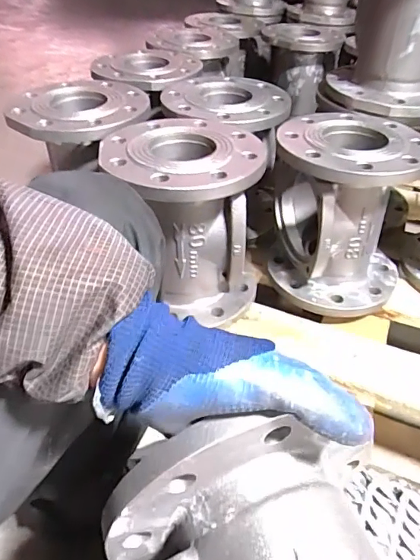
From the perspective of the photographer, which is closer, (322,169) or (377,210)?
(322,169)

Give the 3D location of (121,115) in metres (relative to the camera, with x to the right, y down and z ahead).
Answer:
(-0.121, -0.225, 0.599)

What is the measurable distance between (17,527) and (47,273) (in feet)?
1.709

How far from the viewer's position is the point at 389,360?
0.597 meters

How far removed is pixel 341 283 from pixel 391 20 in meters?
0.374

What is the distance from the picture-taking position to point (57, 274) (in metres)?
0.224

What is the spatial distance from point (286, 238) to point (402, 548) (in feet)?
1.326

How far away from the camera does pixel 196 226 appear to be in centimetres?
52.3

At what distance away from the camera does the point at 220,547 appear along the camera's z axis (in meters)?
0.260

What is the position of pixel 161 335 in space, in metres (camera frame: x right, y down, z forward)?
(-0.026, 0.029, 0.242)

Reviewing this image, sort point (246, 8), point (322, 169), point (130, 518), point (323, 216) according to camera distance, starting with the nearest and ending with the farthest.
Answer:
point (130, 518), point (322, 169), point (323, 216), point (246, 8)

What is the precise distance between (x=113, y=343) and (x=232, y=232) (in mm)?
334

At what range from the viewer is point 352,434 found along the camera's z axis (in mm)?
250

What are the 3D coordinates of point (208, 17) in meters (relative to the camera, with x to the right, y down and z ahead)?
(-0.004, -0.630, 1.020)

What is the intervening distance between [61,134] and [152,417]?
435mm

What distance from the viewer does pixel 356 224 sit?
22.05 inches

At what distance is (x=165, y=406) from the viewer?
0.804ft

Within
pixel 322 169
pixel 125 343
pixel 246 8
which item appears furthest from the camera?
pixel 246 8

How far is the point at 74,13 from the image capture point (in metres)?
2.448

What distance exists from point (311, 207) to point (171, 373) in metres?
0.478

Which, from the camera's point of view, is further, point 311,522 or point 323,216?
point 323,216

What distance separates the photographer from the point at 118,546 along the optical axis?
292 millimetres

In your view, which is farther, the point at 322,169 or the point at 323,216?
the point at 323,216
